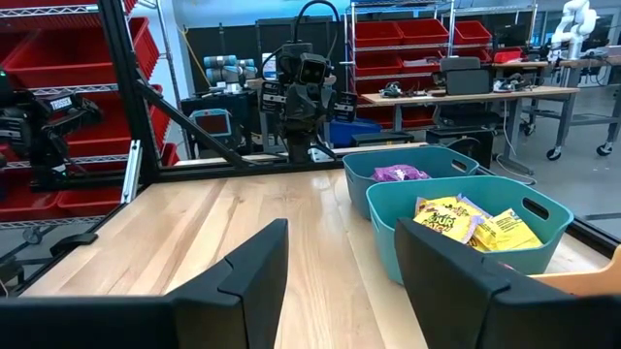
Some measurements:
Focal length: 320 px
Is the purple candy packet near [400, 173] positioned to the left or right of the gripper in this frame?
right
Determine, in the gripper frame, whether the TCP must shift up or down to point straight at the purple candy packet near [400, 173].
down
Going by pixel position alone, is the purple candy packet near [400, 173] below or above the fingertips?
above
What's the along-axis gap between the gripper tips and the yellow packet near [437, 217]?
25.3 cm
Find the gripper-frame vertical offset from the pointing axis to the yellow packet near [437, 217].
down: 13.0 cm
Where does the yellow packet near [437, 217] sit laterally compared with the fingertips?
right: 14.7 cm
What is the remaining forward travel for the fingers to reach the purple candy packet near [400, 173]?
39.5 cm
